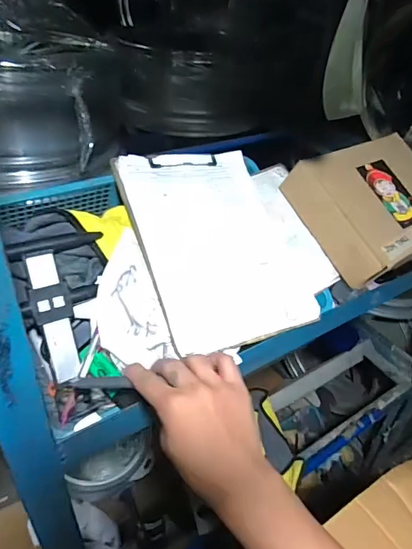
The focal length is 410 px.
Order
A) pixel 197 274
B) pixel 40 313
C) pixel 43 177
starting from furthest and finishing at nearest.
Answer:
pixel 43 177
pixel 197 274
pixel 40 313

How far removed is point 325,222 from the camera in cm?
62.8

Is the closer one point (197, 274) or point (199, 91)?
point (197, 274)

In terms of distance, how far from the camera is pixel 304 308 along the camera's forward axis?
1.887 feet

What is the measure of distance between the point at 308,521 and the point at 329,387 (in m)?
1.677

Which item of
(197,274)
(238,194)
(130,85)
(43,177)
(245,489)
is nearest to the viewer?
(245,489)

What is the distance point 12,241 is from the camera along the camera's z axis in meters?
0.482

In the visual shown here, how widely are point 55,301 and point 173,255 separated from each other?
15.5cm

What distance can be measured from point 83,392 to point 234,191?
0.358m

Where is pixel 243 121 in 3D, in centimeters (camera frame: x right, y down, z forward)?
(12.1, -48.9, 128.7)

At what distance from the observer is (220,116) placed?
1279 mm

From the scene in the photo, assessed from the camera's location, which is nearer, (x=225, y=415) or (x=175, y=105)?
(x=225, y=415)

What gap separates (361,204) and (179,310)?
33.6 centimetres

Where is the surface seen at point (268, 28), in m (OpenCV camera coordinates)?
(0.182, -0.721, 1.162)

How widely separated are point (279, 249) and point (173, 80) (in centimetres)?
82.4

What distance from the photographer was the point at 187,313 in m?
0.516

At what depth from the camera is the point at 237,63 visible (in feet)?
3.979

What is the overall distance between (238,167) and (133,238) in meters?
0.239

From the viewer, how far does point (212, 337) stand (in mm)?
514

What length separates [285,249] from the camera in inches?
24.77

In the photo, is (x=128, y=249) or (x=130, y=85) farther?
(x=130, y=85)

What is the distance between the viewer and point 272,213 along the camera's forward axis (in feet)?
2.151

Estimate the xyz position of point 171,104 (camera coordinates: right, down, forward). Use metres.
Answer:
(-0.107, -0.525, 1.240)
